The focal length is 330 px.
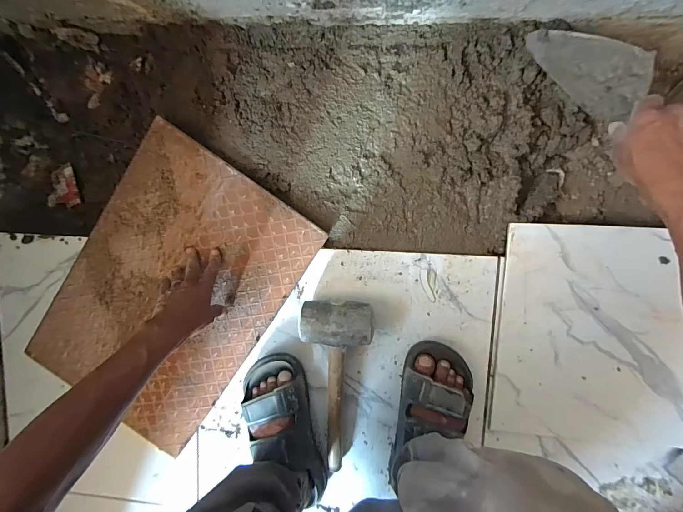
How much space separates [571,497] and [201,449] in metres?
0.605

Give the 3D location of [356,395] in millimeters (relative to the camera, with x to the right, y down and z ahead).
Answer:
(25, 240, 568)

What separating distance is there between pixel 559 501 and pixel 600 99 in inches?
18.90

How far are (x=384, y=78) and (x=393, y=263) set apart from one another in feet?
0.956

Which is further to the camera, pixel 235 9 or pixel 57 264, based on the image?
pixel 57 264

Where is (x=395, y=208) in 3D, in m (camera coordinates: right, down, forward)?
(0.088, -0.077, 0.539)

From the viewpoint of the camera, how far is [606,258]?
19.80 inches

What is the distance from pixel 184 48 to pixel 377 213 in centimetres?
42.2

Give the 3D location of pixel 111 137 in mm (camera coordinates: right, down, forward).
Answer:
(-409, -211, 586)

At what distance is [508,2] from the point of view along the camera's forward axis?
44.0 centimetres

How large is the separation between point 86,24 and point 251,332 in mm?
585

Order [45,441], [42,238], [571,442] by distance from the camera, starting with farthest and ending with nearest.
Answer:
[42,238]
[571,442]
[45,441]

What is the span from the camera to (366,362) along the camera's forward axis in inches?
22.11

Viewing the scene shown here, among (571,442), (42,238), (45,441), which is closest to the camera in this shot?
(45,441)

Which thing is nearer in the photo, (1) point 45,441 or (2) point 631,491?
(1) point 45,441

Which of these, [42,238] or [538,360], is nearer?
[538,360]

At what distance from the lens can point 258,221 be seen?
0.539 meters

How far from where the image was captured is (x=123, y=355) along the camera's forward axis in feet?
1.228

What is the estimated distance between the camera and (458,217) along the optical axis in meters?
0.535

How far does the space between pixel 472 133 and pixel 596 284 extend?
11.83 inches

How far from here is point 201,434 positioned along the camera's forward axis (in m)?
0.598

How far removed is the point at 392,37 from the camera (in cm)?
51.2

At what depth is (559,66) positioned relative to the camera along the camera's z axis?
0.455 meters
